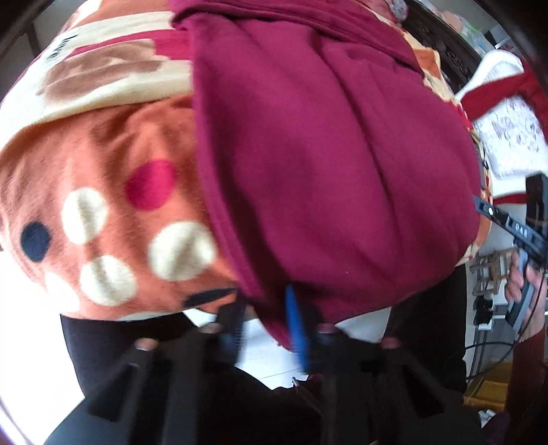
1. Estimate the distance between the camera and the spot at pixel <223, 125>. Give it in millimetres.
The camera is 106mm from the spot at pixel <223, 125>.
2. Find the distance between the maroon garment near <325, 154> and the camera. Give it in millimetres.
116mm or so.
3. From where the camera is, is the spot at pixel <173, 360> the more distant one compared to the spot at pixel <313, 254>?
no
